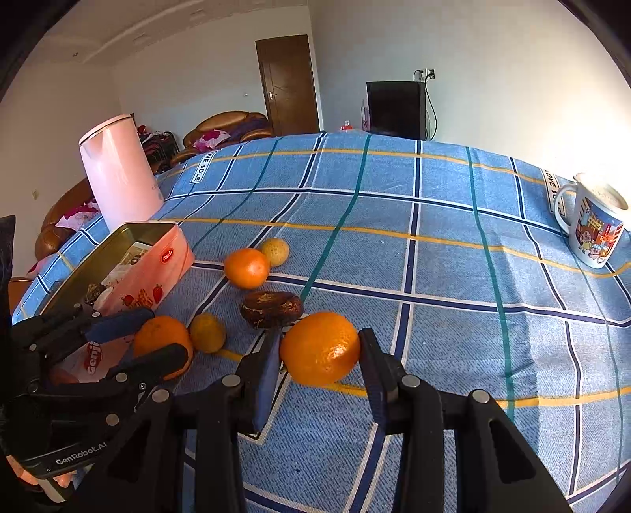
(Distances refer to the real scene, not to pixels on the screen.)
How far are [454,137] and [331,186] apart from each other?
1358mm

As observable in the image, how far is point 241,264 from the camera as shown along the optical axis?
185mm

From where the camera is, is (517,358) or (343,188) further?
(343,188)

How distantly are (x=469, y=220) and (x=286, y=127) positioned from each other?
173.26 inches

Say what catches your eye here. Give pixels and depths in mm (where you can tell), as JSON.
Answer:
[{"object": "mug", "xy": [596, 229]}, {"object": "dark cabinet", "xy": [396, 111], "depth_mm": 1364}, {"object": "blue checked cloth", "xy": [434, 237], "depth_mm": 221}, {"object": "pink kettle", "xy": [120, 170]}, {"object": "brown door", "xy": [288, 85], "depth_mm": 3253}]

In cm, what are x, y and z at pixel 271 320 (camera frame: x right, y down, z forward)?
(-2.9, 3.0, 14.7)

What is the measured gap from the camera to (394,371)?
84 millimetres

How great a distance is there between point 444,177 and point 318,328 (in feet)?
0.92

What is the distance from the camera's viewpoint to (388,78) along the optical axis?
1.51m

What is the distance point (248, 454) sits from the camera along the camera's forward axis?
0.10 m

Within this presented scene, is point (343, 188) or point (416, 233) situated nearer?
point (416, 233)

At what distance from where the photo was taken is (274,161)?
13.99 inches

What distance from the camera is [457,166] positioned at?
0.895 ft

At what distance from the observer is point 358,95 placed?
2165 millimetres

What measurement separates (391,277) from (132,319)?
0.20 meters

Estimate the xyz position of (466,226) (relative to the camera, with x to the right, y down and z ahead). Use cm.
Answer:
(16.6, -5.1, 23.2)

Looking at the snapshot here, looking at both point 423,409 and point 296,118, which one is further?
point 296,118

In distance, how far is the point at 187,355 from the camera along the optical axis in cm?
12.8
